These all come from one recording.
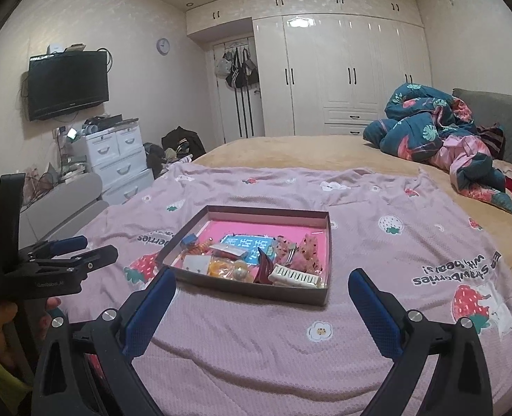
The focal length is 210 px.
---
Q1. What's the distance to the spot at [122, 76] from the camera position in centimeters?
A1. 148.7 cm

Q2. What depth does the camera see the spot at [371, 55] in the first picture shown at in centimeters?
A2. 188.2 cm

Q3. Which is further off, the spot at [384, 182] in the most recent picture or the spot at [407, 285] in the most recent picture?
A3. the spot at [384, 182] in the most recent picture

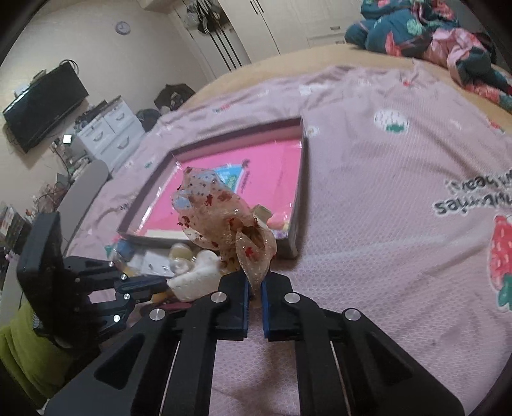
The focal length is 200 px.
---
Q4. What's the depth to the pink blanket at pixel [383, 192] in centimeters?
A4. 18.2 cm

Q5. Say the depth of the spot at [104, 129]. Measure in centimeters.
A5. 109.4 cm

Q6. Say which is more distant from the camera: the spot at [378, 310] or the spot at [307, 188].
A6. the spot at [307, 188]

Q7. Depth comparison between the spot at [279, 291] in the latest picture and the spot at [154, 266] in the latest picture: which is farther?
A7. the spot at [154, 266] in the latest picture

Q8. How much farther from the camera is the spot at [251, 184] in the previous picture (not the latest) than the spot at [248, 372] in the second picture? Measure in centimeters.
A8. 59.7 cm

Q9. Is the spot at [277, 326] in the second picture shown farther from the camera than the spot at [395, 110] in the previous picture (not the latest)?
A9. no

